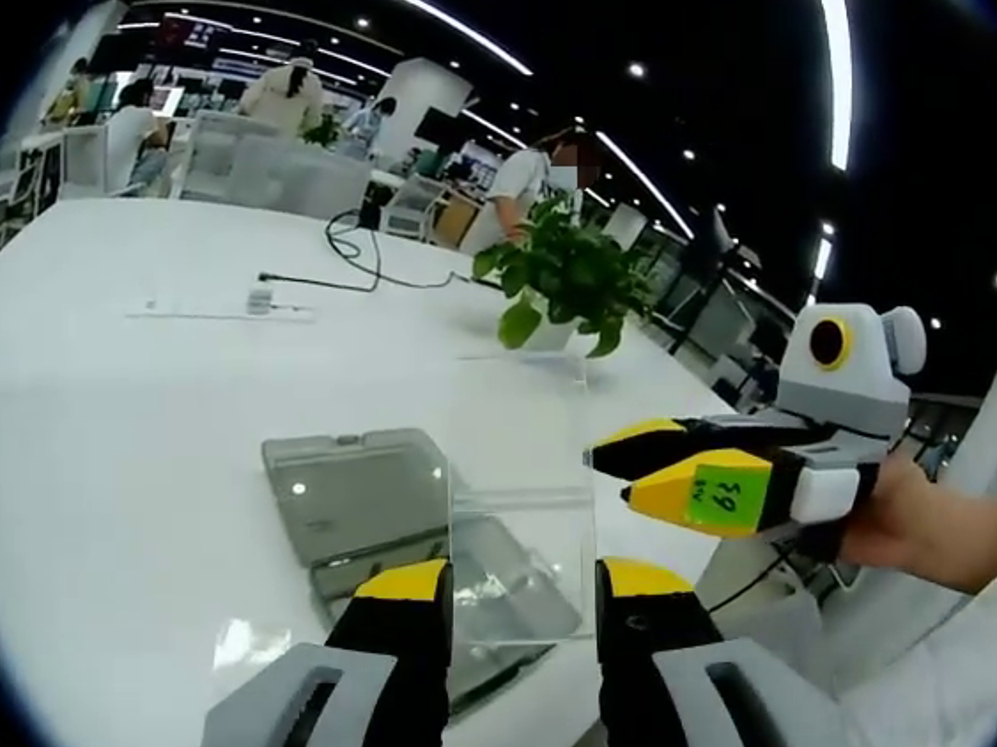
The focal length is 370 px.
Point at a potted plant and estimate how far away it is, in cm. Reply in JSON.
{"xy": [569, 277], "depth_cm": 63.5}
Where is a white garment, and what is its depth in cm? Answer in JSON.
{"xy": [293, 115], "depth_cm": 121.3}
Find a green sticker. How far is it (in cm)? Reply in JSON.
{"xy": [726, 498], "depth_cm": 10.4}
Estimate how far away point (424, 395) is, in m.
0.47
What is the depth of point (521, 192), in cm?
143.3
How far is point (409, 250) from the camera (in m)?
1.01
